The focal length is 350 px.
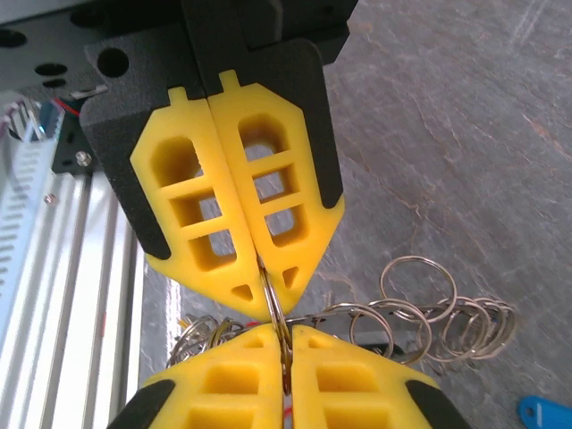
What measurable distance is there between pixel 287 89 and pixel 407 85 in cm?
35.5

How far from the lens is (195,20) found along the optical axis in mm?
72

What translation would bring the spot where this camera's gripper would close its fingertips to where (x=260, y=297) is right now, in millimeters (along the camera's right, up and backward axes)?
(-8, 12, -2)

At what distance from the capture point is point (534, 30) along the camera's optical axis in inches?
16.73

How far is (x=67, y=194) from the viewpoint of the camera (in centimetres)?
33.9

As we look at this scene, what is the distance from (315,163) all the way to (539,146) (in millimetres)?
347

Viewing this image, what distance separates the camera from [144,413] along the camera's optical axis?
5.5 centimetres

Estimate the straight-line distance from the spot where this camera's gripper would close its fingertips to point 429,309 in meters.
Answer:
0.195

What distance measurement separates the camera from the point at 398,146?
346 millimetres

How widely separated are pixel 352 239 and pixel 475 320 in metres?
0.108

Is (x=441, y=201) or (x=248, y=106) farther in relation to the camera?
(x=441, y=201)

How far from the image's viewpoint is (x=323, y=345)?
8.0cm

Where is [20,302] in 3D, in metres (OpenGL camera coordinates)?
(-0.223, -0.075, -0.286)

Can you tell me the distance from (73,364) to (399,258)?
0.264m

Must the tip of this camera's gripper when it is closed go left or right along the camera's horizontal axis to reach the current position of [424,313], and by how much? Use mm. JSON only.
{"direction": "right", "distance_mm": 99}

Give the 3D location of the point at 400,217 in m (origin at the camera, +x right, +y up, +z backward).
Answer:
(0.097, -0.005, -0.306)

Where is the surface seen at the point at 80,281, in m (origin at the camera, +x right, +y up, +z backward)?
(-0.177, -0.059, -0.294)

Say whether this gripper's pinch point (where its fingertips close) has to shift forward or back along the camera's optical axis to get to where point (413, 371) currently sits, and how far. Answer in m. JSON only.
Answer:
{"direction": "back", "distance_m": 0.026}

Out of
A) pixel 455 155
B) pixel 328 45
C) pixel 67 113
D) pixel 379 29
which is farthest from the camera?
pixel 379 29

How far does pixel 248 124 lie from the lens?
84 mm

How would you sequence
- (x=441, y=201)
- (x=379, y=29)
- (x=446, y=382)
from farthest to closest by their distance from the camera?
(x=379, y=29) → (x=441, y=201) → (x=446, y=382)

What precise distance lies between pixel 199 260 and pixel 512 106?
39.5 centimetres

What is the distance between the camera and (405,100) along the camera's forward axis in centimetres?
37.7

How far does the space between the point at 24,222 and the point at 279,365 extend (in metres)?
0.356

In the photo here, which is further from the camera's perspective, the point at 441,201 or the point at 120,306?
the point at 441,201

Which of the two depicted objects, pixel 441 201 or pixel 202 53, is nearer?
pixel 202 53

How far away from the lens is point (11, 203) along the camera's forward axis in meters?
0.338
